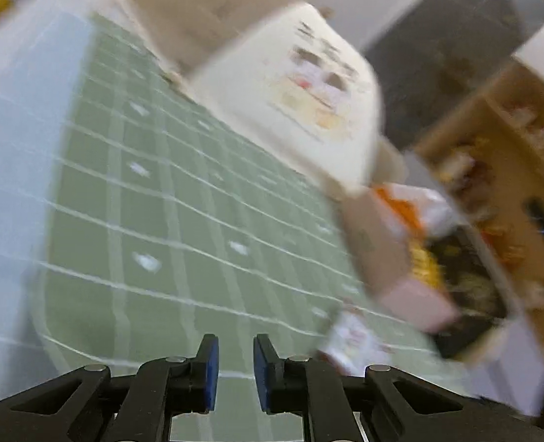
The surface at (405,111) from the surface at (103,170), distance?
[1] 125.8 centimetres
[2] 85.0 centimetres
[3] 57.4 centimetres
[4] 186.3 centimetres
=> [4]
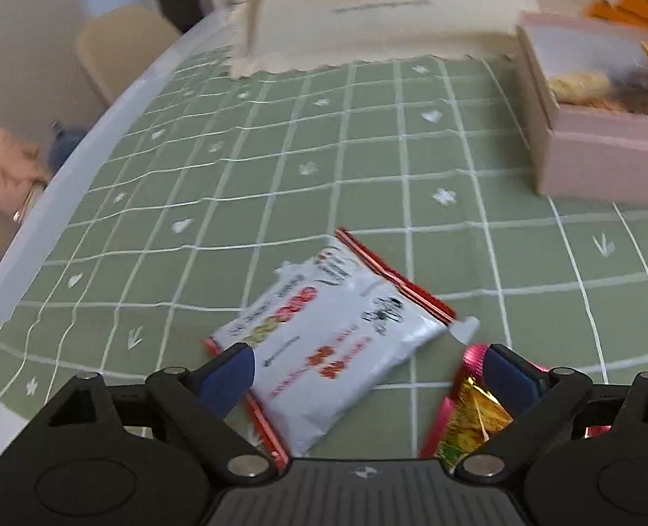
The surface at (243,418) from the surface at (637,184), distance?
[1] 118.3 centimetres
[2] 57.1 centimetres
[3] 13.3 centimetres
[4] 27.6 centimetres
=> [4]
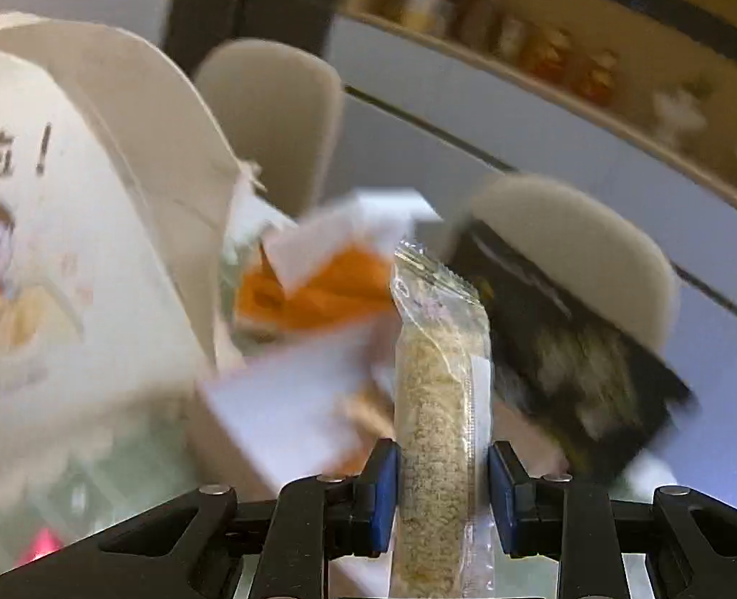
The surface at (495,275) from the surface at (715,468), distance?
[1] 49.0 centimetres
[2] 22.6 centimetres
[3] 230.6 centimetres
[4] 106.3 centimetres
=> [4]
